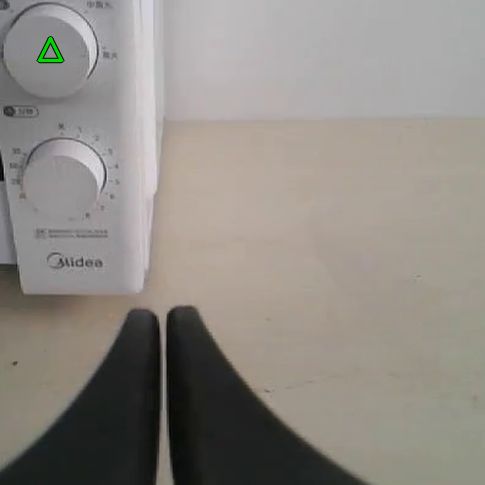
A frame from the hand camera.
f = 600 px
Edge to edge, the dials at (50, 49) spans 0.046 meters.
